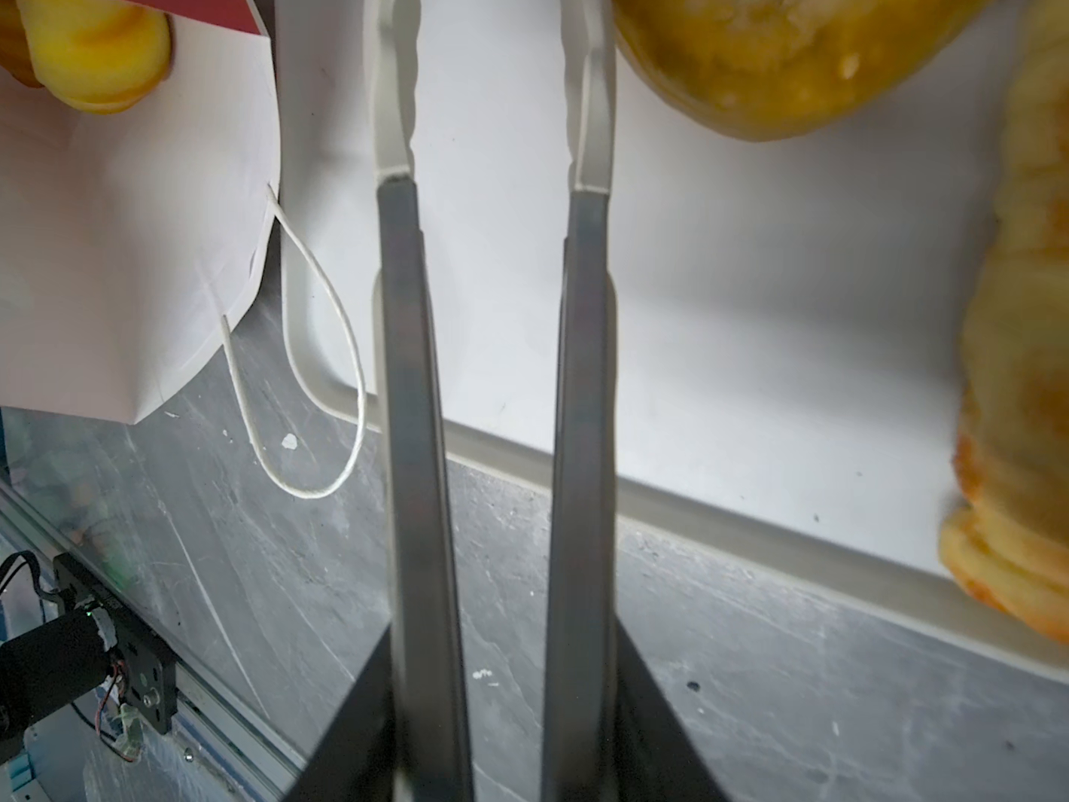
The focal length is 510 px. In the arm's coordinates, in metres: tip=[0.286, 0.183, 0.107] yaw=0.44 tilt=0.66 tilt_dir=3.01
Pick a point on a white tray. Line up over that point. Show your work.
White tray: at (796, 257)
Where the gripper would land: (644, 475)
Gap right in the picture ≈ 0.040 m
Gap up in the picture ≈ 0.067 m
Picture right, in the arm's axes = (cos(yaw), sin(yaw)) = (cos(0.44), sin(0.44)) = (0.905, 0.426)
Picture up, in the arm's axes = (-sin(yaw), cos(yaw)) = (-0.426, 0.905)
Move = gap right × picture right + gap up × picture up = 0.040 × (0.905, 0.426) + 0.067 × (-0.426, 0.905) = (0.008, 0.078) m
Target = tip + move = (0.286, 0.183) + (0.008, 0.078) = (0.294, 0.261) m
Length of the move = √(0.008² + 0.078²) = 0.078 m
Lined up before moving (within 0.02 m)? 0.078 ≥ 0.02, so no
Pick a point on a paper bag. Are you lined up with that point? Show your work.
Paper bag: at (49, 241)
Where the gripper would land: (644, 475)
Gap right in the picture ≈ -0.315 m
Gap up in the picture ≈ 0.082 m
Picture right, in the arm's axes = (cos(yaw), sin(yaw)) = (cos(0.44), sin(0.44)) = (0.905, 0.426)
Picture up, in the arm's axes = (-sin(yaw), cos(yaw)) = (-0.426, 0.905)
Move = gap right × picture right + gap up × picture up = -0.315 × (0.905, 0.426) + 0.082 × (-0.426, 0.905) = (-0.320, -0.060) m
Target = tip + move = (0.286, 0.183) + (-0.320, -0.060) = (-0.034, 0.123) m
Length of the move = √((-0.320)² + (-0.060)²) = 0.326 m
Lined up (within 0.02 m)? 0.326 ≥ 0.02, so no
